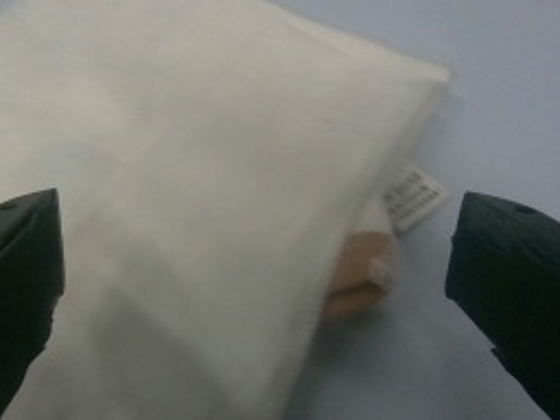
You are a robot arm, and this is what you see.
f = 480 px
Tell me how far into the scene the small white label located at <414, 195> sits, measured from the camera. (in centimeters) 13.7 centimeters
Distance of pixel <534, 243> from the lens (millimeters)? 79 millimeters
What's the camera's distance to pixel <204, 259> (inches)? 4.2 inches
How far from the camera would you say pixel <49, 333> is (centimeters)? 9.2 centimeters
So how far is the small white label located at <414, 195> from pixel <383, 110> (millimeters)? 26 millimeters
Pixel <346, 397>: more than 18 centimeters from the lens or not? nope
